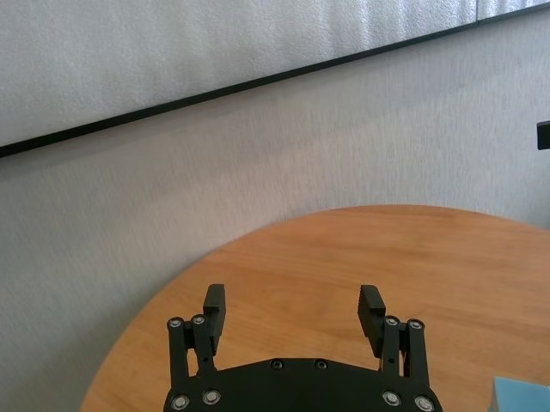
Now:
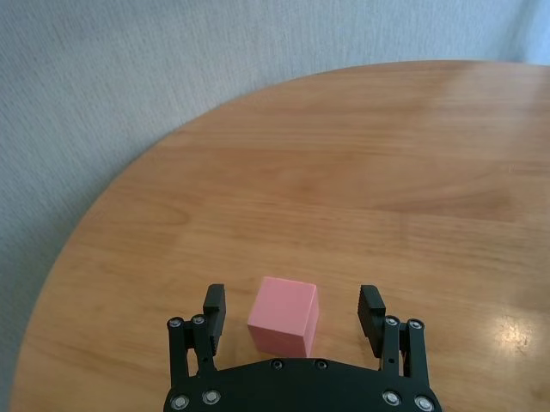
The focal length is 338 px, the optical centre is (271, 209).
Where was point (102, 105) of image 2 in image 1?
[170, 232]
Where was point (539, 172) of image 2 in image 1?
[455, 318]
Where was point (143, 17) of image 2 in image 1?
[203, 179]
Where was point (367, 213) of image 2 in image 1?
[317, 334]
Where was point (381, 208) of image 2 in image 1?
[329, 331]
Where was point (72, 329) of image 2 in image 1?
[116, 383]
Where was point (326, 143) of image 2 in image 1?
[313, 273]
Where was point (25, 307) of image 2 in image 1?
[98, 365]
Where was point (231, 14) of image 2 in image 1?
[266, 171]
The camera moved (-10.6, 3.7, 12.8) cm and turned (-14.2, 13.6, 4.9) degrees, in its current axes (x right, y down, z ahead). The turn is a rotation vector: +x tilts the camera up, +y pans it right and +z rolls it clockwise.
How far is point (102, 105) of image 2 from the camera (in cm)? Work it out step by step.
Same point in image 1: (170, 232)
Lens distortion: small
Corrected for the turn = (170, 232) rotated by (14.2, -13.6, -4.9) degrees = (71, 159)
Shift in y = 159 - 105 = 54 px
Pixels from centre = 159 - 209 = -50 px
Depth = (focal length · move down - pixels from centre · move ahead) / shift = (338 · 3.7 - (-50) · 12.8) / 54 = (1250.6 - (-640)) / 54 = 1890.6 / 54 = 35.0 cm
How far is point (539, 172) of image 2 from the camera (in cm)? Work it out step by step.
Same point in image 1: (455, 318)
Lens distortion: small
Corrected for the turn = (455, 318) rotated by (14.2, -13.6, -4.9) degrees = (360, 214)
Shift in x = 360 - 539 = -179 px
Pixels from centre = 360 - 271 = 89 px
Depth = (focal length · move right - pixels from centre · move ahead) / shift = (338 · (-10.6) - 89 · 12.8) / (-179) = (-3582.8 - 1139.2) / (-179) = -4722 / (-179) = 26.4 cm
